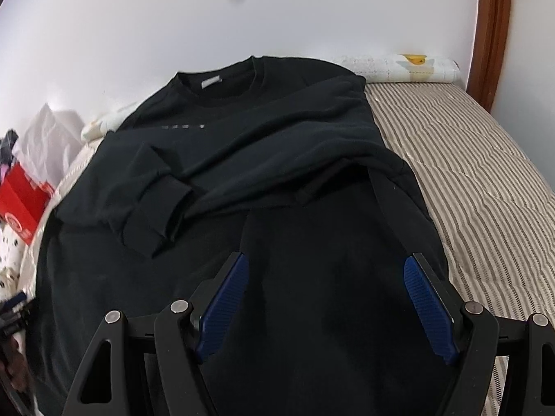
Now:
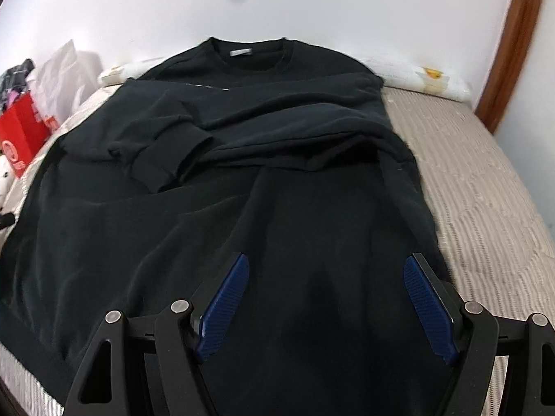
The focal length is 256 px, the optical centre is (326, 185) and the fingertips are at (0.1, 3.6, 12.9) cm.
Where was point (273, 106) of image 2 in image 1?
[251, 137]
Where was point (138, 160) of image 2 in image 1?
[127, 226]
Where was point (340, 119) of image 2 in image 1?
[321, 145]
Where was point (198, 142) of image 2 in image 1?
[180, 197]
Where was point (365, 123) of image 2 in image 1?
[347, 144]
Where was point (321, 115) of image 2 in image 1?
[301, 141]
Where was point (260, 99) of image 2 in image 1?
[238, 131]
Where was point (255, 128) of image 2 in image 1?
[235, 170]
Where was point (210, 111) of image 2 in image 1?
[190, 155]
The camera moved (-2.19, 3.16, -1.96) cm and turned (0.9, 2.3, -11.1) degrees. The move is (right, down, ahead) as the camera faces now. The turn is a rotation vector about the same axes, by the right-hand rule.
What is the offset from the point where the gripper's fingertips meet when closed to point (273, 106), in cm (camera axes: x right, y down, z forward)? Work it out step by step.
Same point in image 1: (251, 137)
Lens distortion: small
Corrected for the turn = (251, 137) rotated by (-0.9, -2.3, 11.1) degrees = (250, 126)
Parallax in x = 250 - 273 = -23 px
Pixels from centre = 250 - 326 = -76 px
Depth = (focal length * move right - pixels from centre * move ahead) / parallax = (256 * (-2.19) - (-76) * (-1.96)) / (-23) = (-560.64 - 148.96) / (-23) = -709.6 / (-23) = 30.9 cm
Right of the camera ≈ -6.7 cm
Down from the camera ≈ -10.1 cm
From the fingertips = (right, down, depth) - fingertips = (-6.7, -10.1, 30.9) - (0.1, 3.6, 12.9) = (-6.8, -13.7, 18.0) cm
If I closed now, would that point be between the fingertips? no
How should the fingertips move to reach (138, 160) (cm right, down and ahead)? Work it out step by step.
Same point in image 1: (127, 226)
Lens distortion: too large to triangulate
Depth by eye ≈ 21.7 cm
Right of the camera ≈ -20.0 cm
Down from the camera ≈ -2.7 cm
From the fingertips = (right, down, depth) - fingertips = (-20.0, -2.7, 21.7) - (0.1, 3.6, 12.9) = (-20.1, -6.3, 8.8) cm
If I closed now, would that point be between the fingertips? no
